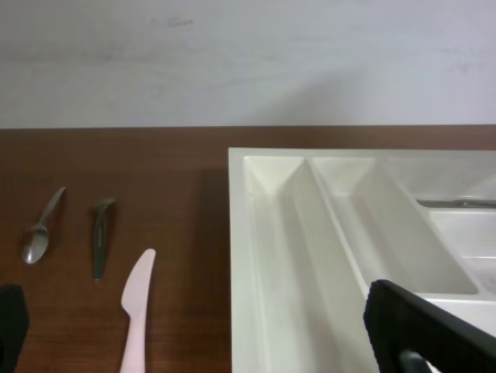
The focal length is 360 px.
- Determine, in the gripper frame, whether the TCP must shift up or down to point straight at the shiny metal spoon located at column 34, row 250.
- Down
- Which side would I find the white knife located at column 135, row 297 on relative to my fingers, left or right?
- Left
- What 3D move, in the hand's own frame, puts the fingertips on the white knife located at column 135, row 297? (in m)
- Left 0.054 m, down 0.156 m, forward 0.157 m
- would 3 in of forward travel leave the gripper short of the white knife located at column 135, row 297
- Yes
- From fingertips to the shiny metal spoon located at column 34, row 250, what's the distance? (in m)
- 0.305 m
